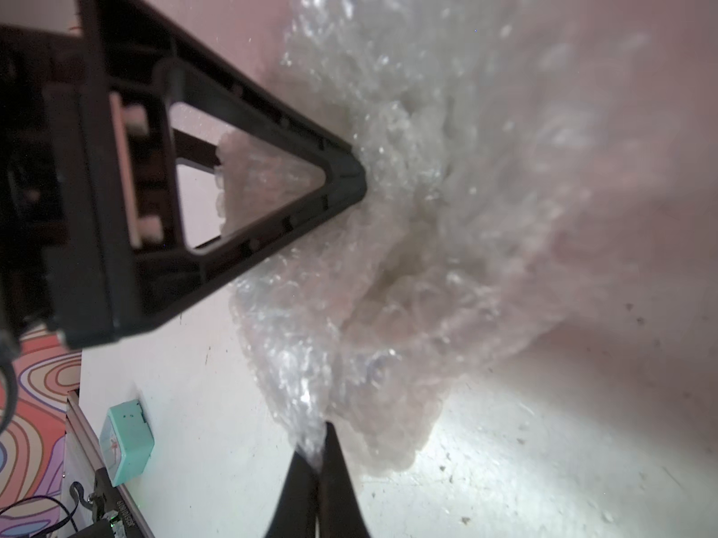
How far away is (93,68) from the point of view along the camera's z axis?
58mm

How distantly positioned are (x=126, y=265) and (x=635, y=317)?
0.16 metres

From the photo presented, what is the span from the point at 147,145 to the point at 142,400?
36.1 centimetres

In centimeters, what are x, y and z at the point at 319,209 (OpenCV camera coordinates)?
(-1.4, -1.9, 10.4)

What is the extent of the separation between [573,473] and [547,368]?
0.118ft

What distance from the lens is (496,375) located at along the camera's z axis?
13.7cm

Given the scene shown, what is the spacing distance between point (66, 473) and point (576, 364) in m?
0.75

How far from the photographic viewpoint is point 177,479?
0.895ft

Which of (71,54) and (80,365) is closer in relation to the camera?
(71,54)

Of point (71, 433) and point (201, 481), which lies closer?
point (201, 481)

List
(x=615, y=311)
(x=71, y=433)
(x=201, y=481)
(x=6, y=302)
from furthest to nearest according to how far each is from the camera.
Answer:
(x=71, y=433), (x=201, y=481), (x=615, y=311), (x=6, y=302)

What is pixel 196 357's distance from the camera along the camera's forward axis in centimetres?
26.3

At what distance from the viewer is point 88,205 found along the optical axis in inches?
2.31

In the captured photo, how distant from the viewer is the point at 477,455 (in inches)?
5.51

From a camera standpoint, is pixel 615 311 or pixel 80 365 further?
pixel 80 365

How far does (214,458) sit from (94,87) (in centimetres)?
27.0

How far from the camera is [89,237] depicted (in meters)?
0.06

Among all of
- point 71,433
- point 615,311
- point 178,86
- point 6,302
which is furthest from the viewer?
point 71,433

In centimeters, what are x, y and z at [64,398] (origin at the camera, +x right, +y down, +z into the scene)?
(-53.2, 21.9, 48.4)

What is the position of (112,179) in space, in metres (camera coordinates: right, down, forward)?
(-0.054, -0.018, 0.060)

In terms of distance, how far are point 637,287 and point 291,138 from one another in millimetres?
127

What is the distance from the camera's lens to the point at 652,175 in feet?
0.37

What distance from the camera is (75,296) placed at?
58 mm
